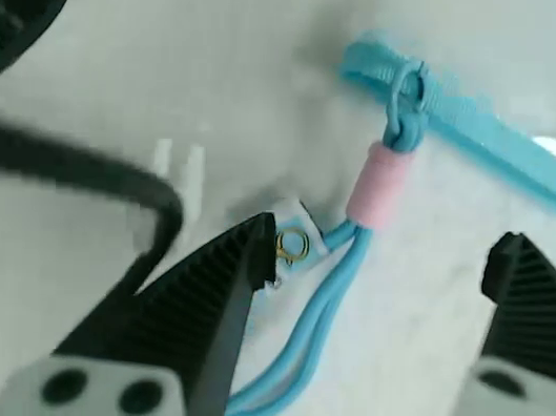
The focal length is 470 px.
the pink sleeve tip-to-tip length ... 3 cm
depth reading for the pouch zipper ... 16 cm
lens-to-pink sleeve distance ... 17 cm
